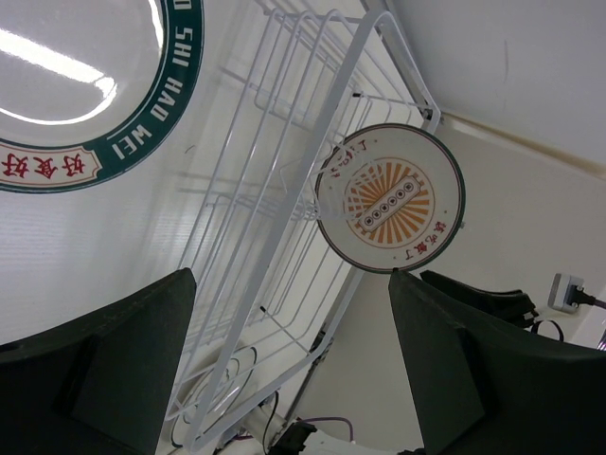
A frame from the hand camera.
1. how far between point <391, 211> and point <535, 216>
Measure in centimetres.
69
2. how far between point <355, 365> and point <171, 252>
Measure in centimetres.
90
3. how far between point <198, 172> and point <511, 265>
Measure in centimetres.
95
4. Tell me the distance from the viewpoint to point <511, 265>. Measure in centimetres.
100
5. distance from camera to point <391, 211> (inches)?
20
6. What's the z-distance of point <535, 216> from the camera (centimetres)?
98
